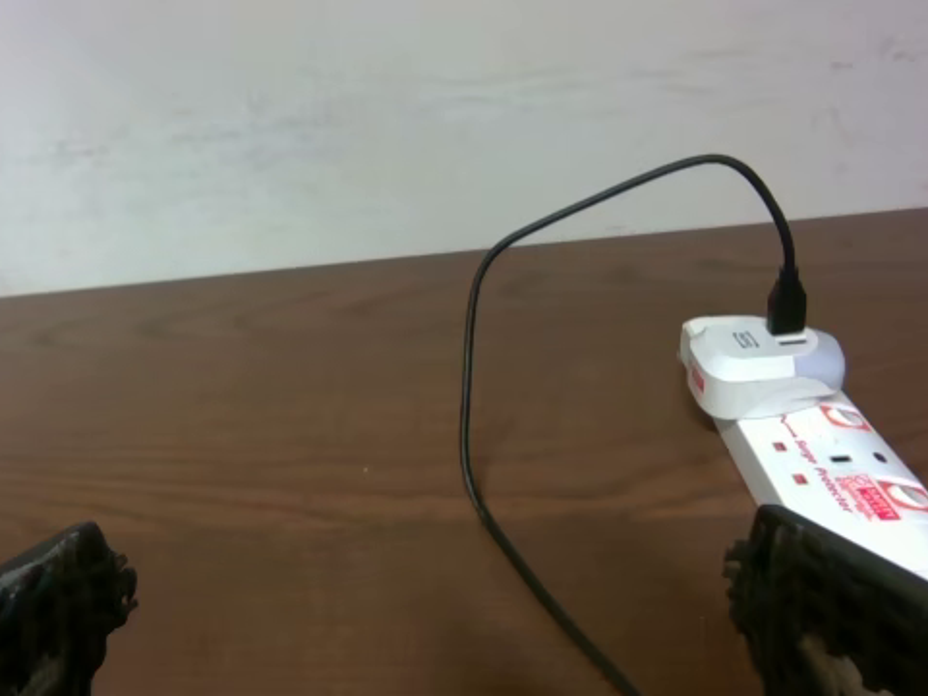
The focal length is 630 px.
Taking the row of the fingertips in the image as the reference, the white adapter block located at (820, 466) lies above it.
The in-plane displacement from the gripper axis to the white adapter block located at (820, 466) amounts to 18.6 cm right and 9.8 cm down.
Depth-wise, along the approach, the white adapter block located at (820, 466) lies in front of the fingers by 16.6 cm.
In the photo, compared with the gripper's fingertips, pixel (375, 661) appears lower.
